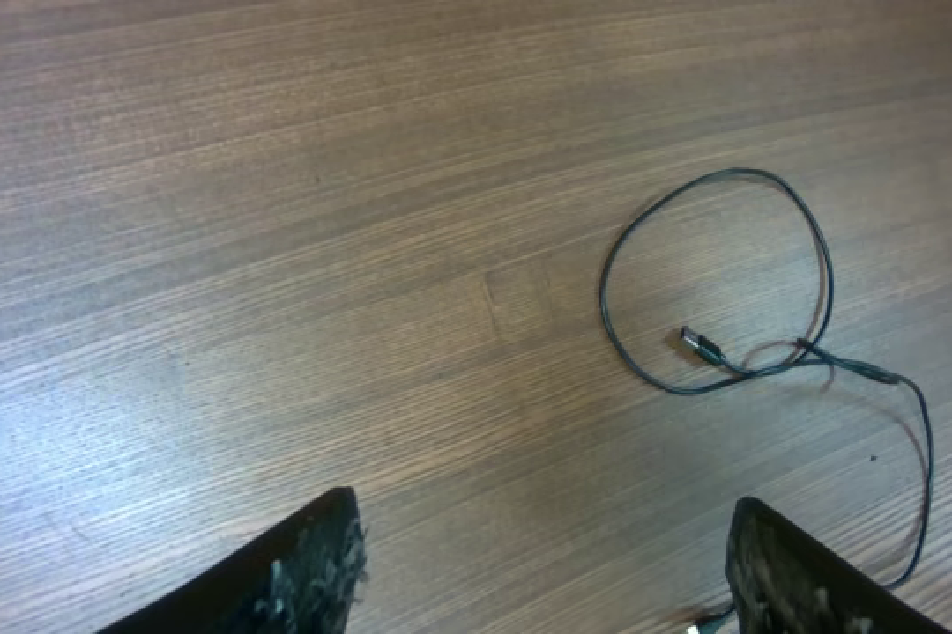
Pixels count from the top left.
Report fingertip-to-small plug at 699,342 range.
A. 629 millimeters
B. 286 millimeters
C. 59 millimeters
D. 130 millimeters

B

